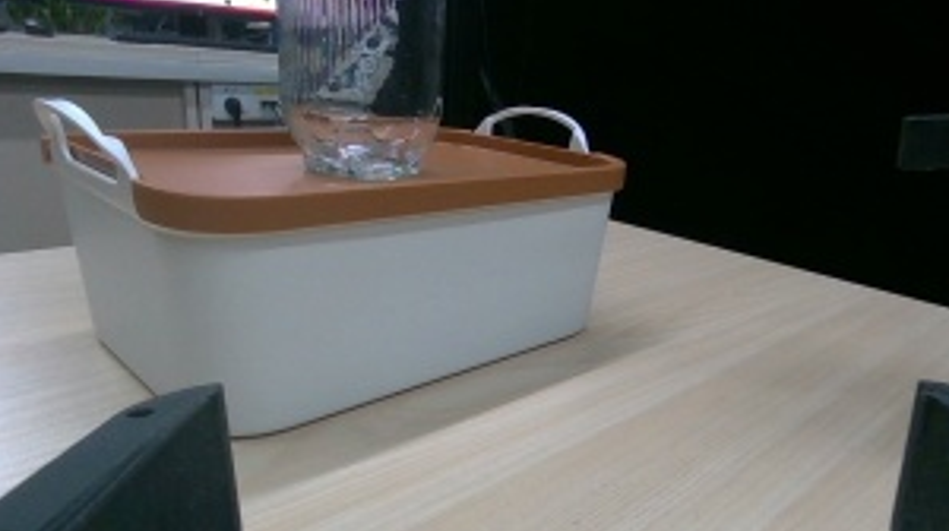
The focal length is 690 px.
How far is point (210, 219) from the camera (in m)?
0.226
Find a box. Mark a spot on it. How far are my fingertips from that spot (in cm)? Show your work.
Where the fingertips would meet: pixel (567, 399), depth ~ 11.4 cm
Box: pixel (298, 286), depth ~ 25.6 cm
Forward = object depth - fingertip depth = 25.6 - 11.4 = 14.2 cm
Right of the fingertips ~ -8.8 cm
Down from the fingertips ~ -3.3 cm
Distance = sqrt(forward**2 + right**2 + down**2) = sqrt(14.2**2 + (-8.8)**2 + (-3.3)**2) = 17.0 cm
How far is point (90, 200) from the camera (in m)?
0.287
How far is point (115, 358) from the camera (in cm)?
33.3
